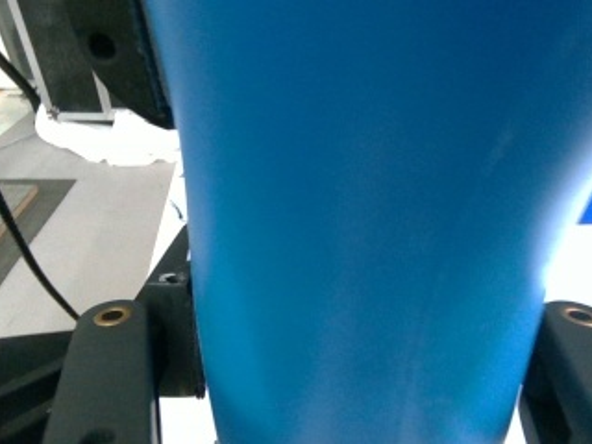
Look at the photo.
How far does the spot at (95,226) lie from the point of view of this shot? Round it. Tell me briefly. It's 1.3 metres away.
